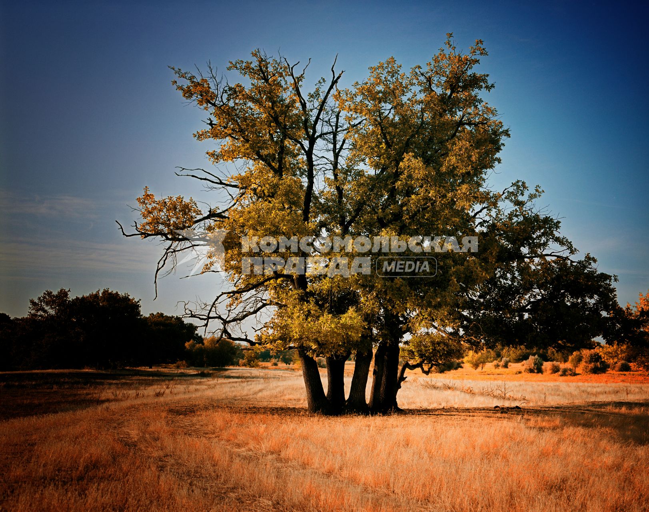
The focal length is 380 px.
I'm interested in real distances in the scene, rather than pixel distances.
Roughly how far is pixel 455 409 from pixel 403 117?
15529mm

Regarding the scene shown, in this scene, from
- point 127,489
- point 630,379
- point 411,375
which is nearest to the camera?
point 127,489

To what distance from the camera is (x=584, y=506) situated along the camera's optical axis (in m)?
6.54

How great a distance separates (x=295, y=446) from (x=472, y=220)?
10679 millimetres

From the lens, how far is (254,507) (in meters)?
6.23

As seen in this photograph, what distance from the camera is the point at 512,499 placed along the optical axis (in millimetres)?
6770

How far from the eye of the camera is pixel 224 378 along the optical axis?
1763 inches

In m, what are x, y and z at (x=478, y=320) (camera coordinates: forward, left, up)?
(15.20, -6.20, -2.59)

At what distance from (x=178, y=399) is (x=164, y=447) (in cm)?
1374

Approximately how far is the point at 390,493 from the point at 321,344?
717 cm

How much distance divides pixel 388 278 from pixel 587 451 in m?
7.21

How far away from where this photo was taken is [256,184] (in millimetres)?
16016

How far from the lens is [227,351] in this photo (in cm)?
7525

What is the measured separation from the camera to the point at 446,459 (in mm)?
8875

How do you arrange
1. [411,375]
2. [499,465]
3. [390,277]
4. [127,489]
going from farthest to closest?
[411,375] → [390,277] → [499,465] → [127,489]

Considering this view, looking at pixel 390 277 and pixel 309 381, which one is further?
pixel 309 381

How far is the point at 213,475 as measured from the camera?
7.64 meters

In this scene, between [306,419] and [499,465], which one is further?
[306,419]

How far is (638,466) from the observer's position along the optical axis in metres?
8.60

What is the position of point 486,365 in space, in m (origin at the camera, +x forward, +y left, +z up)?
(75.19, -32.28, -21.88)

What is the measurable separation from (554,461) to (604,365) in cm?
5854

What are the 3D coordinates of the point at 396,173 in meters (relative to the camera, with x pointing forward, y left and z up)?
(15.96, -3.03, 3.48)

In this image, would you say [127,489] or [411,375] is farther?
[411,375]
